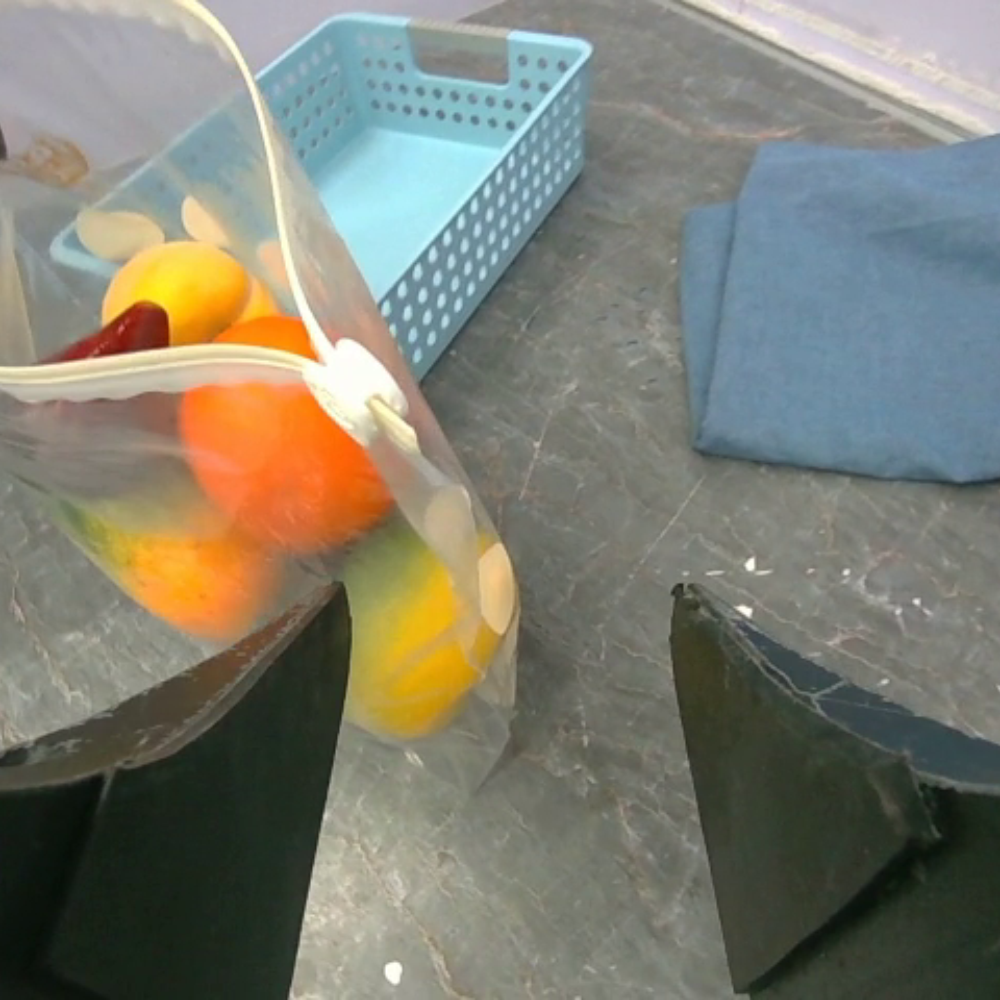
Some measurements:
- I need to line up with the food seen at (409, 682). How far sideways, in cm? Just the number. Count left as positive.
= 3.1
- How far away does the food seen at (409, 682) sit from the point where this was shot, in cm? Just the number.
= 24.6
